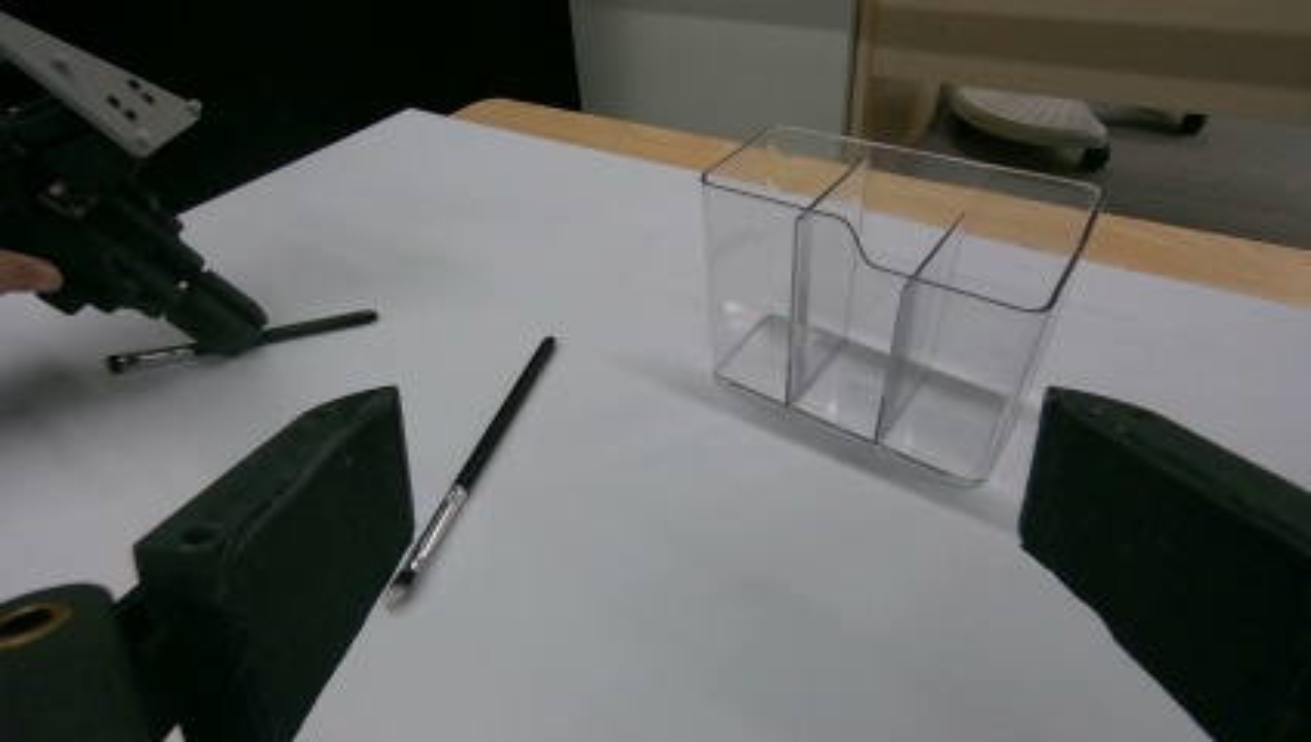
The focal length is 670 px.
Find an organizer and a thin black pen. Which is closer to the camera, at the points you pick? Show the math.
Organizer: at (858, 261), depth ~ 22.9 cm
Thin black pen: at (483, 449), depth ~ 29.3 cm
Compare the depths: 22.9 < 29.3
Answer: organizer
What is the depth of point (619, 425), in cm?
30.3
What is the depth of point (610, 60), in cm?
166.5
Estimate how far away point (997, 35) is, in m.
1.224
